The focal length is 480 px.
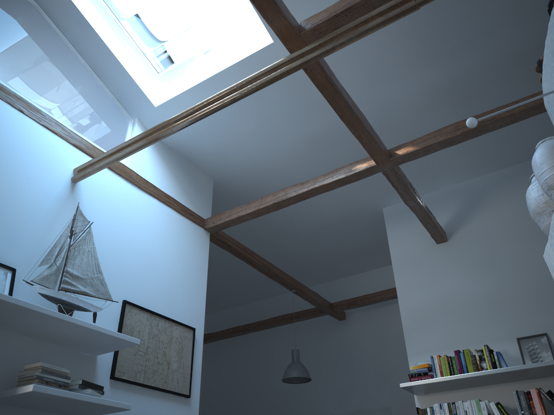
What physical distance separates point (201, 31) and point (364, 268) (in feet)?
15.2

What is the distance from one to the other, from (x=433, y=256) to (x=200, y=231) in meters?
2.79

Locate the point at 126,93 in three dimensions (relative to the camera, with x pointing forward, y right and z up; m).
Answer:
(4.85, -1.52, 1.16)

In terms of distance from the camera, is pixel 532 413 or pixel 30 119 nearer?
pixel 30 119

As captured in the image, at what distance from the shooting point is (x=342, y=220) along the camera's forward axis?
6.73m

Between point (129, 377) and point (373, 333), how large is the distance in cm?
465

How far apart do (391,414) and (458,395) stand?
2.18 m

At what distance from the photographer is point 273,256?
24.9 feet

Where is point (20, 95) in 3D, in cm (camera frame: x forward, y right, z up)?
(382, -205, 89)

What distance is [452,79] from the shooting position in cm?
458

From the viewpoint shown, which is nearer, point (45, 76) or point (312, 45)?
point (312, 45)

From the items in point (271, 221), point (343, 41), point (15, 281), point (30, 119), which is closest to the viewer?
point (343, 41)

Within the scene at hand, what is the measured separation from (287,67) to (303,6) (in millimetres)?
1243

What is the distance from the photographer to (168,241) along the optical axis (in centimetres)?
481

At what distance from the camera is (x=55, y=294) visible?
3.26 m

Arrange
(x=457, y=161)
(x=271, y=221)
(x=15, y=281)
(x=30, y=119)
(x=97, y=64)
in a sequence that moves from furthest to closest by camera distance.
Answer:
(x=271, y=221) → (x=457, y=161) → (x=97, y=64) → (x=30, y=119) → (x=15, y=281)

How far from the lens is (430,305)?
5.52 m

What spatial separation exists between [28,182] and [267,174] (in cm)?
279

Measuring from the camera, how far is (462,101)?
483 cm

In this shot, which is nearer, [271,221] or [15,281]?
[15,281]

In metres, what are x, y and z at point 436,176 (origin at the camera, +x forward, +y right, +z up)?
(5.89, 1.96, 0.38)

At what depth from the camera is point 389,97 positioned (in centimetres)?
476

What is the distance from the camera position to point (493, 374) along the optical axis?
4442mm
